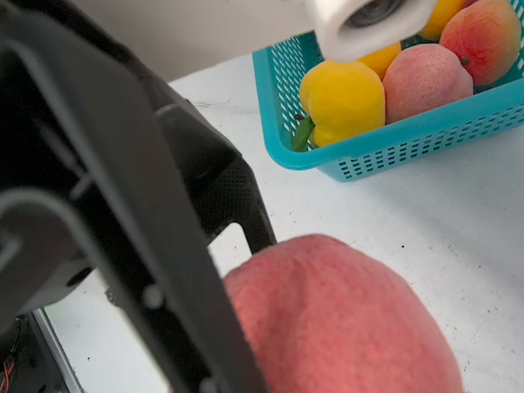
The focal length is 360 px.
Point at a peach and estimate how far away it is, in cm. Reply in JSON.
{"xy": [481, 34], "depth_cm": 29.9}
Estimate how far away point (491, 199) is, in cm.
31.9
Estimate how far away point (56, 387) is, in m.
0.375
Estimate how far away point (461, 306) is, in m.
0.294
